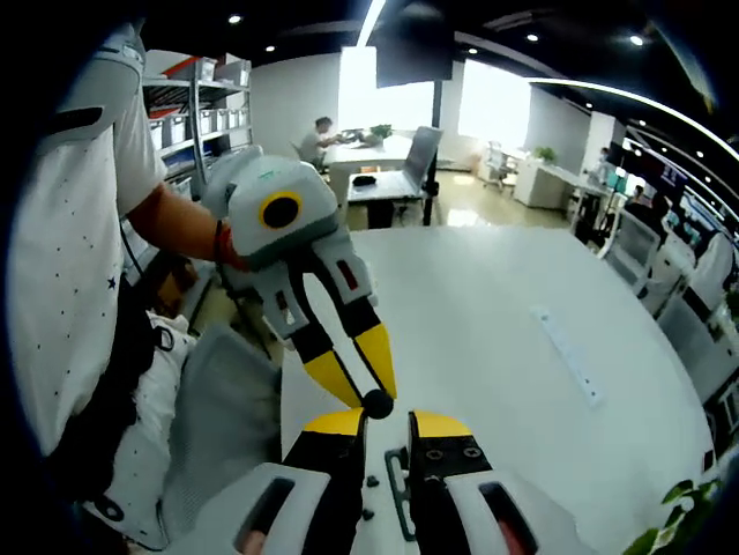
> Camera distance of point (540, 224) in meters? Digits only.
2.75
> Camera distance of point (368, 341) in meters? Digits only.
0.15
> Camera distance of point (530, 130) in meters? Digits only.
3.35
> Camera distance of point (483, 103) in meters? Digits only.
3.15
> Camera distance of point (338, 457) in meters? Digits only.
0.06
